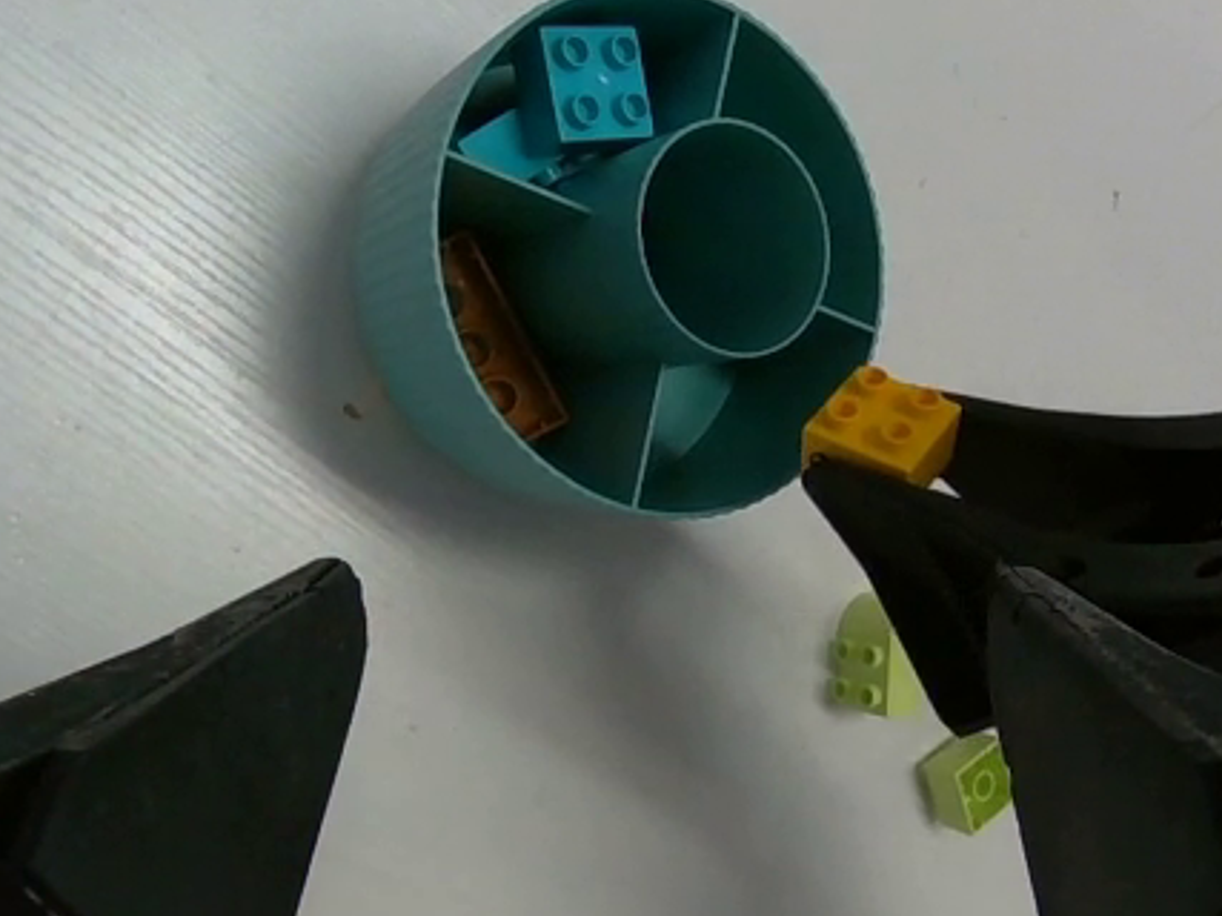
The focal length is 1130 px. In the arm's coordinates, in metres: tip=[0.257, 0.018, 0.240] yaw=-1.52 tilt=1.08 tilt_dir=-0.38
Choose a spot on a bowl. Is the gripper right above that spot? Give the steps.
Bowl: pixel (399, 324)
Going straight down, the gripper lands at: (227, 545)
Gap right in the image: about 0.027 m
Gap up in the image: about 0.061 m
Image right, in the arm's axes = (cos(yaw), sin(yaw)) = (cos(-1.52), sin(-1.52)) = (0.051, -0.999)
Image up, in the arm's axes = (-sin(yaw), cos(yaw)) = (0.999, 0.051)
Move = gap right * image right + gap up * image up = 0.027 * (0.051, -0.999) + 0.061 * (0.999, 0.051) = (0.062, -0.024) m
Target = tip + move = (0.257, 0.018) + (0.062, -0.024) = (0.319, -0.006) m
Length of the move = sqrt(0.062^2 + (-0.024)^2) = 0.066 m
Lined up (within 0.02 m)? 0.066 >= 0.02, so no
